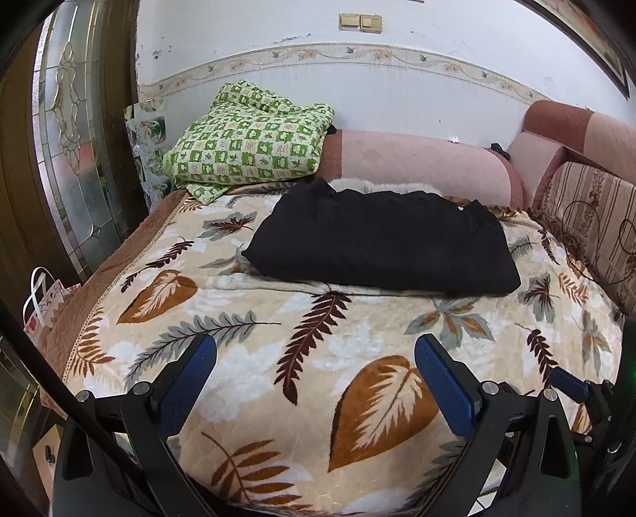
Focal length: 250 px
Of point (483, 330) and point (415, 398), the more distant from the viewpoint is point (483, 330).
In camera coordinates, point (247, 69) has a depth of 742 mm.
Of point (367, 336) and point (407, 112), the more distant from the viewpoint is point (407, 112).
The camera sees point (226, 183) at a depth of 694 mm.
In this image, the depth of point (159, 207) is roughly 640 mm.
